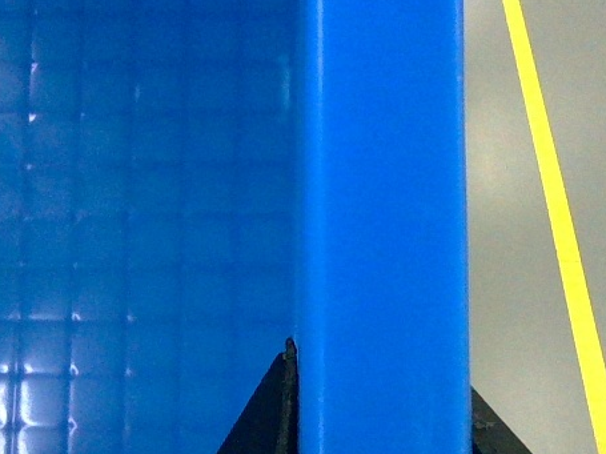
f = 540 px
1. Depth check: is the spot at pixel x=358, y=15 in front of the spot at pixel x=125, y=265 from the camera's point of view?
yes
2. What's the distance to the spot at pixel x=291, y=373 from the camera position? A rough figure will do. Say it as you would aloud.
eighty-three millimetres
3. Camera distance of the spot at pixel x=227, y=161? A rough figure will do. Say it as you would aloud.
two hundred twenty millimetres
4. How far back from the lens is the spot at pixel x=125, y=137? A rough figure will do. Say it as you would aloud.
two hundred twenty-one millimetres
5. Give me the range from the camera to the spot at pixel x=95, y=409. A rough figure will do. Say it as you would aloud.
two hundred six millimetres
